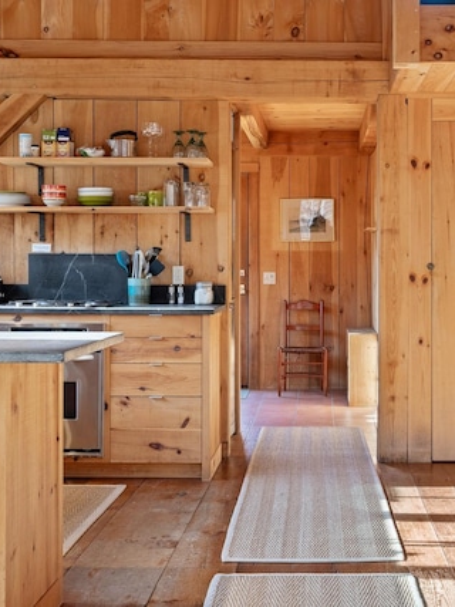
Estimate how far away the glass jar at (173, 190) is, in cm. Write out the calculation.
Edge pixels: (171, 177), (171, 206)
Actual span ~ 17.3 cm
Span in pixels = 206 - 177 = 29 px
Focal length ~ 760 px
Depth = focal length * actual span / span in pixels = 760 * 17.3 / 29 = 453.4 cm
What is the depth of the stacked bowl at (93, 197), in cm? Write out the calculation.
Edge pixels: (77, 196), (113, 196)
Actual span ~ 21.6 cm
Span in pixels = 113 - 77 = 36 px
Depth = focal length * actual span / span in pixels = 760 * 21.6 / 36 = 456.0 cm
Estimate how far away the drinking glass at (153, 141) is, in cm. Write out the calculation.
Edge pixels: (155, 121), (149, 156)
Actual span ~ 21.7 cm
Span in pixels = sqrt((155 - 149)**2 + (156 - 121)**2) = 36 px
Depth = focal length * actual span / span in pixels = 760 * 21.7 / 36 = 458.1 cm
